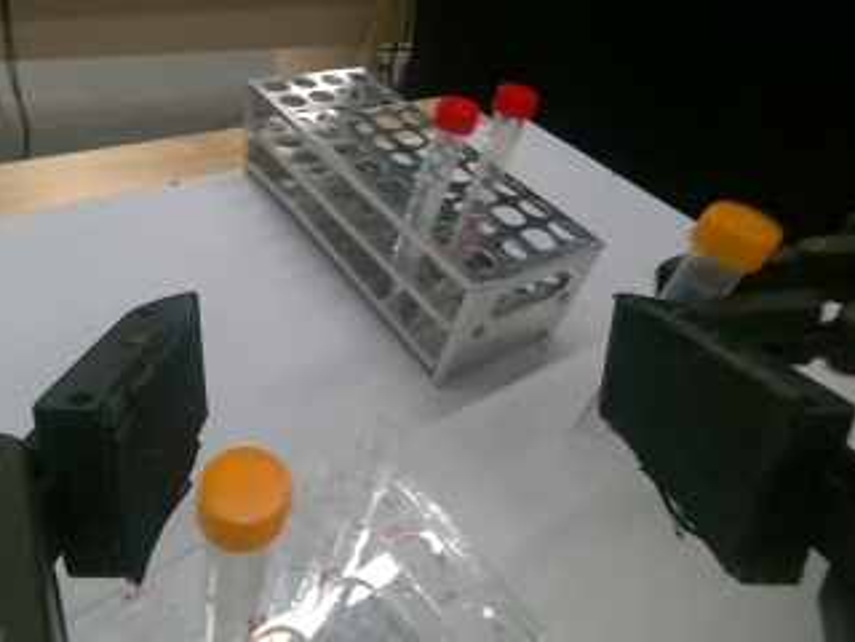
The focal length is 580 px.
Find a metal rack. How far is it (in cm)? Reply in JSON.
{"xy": [337, 135], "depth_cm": 36.8}
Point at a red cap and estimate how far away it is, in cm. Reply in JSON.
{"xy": [455, 113], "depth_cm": 27.0}
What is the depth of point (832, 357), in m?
0.163
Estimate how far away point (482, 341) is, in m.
0.314
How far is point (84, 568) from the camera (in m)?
0.072
